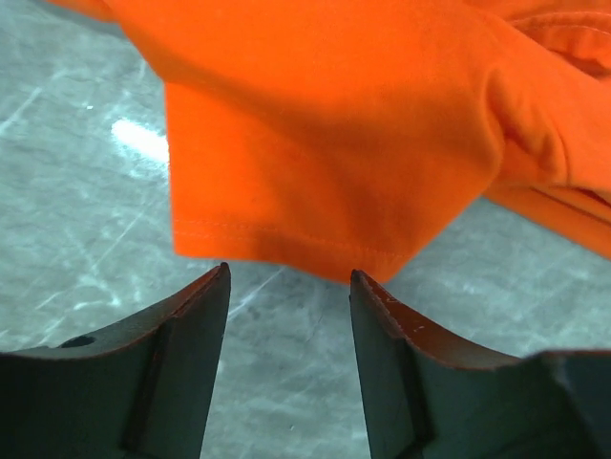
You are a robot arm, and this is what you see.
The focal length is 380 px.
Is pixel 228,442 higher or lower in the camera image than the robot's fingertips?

lower

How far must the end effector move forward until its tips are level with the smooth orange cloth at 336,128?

about 41 mm

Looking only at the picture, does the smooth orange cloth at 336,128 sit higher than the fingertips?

yes

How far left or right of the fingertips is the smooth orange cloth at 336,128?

right 18 mm

